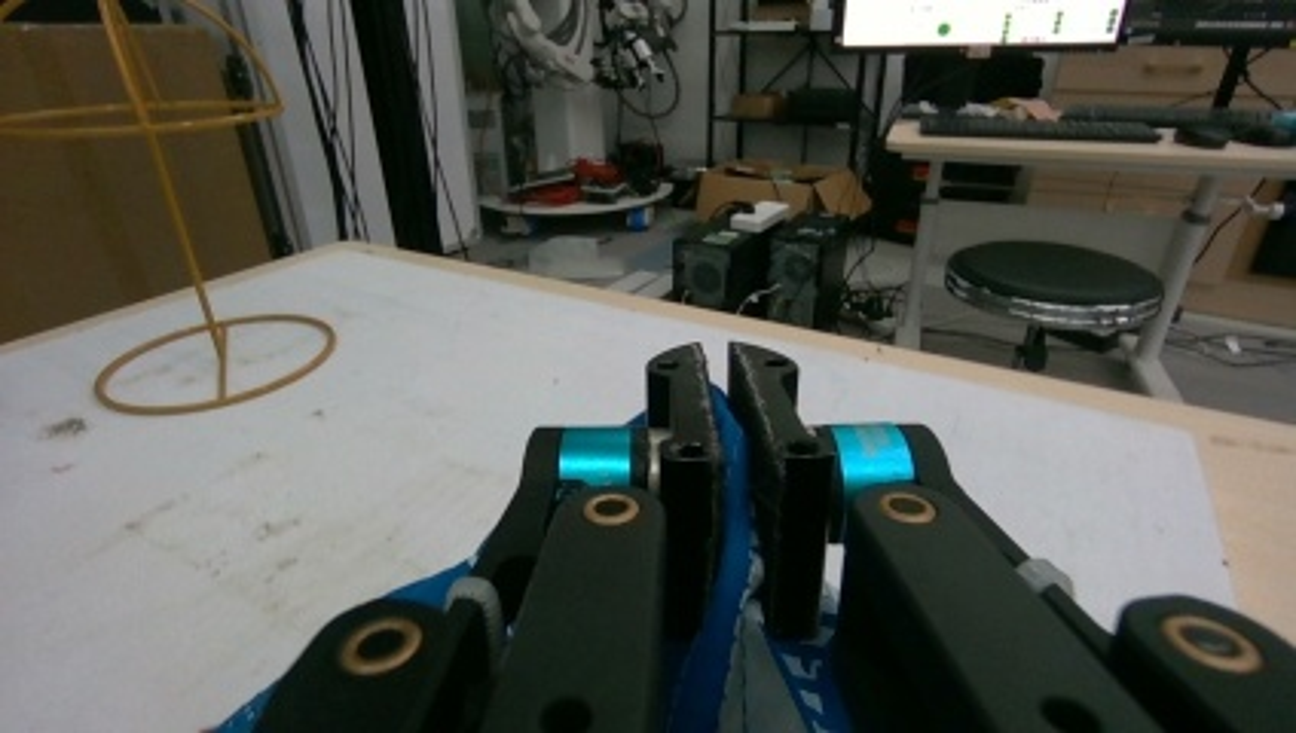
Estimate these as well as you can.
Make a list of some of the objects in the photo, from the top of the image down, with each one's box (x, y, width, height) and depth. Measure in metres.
- black metal shelf: [706, 3, 159, 165]; 3.072 m
- cardboard box: [0, 24, 269, 318]; 1.605 m
- cardboard box: [731, 92, 55, 27]; 3.052 m
- black keyboard: [1061, 104, 211, 24]; 1.410 m
- black keyboard: [920, 116, 242, 28]; 1.407 m
- white desk: [886, 122, 410, 278]; 1.153 m
- computer mouse: [1174, 125, 58, 25]; 1.240 m
- cardboard box: [697, 159, 174, 61]; 2.673 m
- black electronic box: [767, 214, 83, 116]; 1.795 m
- black electronic box: [672, 223, 98, 92]; 1.699 m
- black round stool: [944, 241, 221, 129]; 1.011 m
- white desk: [0, 244, 1296, 489]; 0.309 m

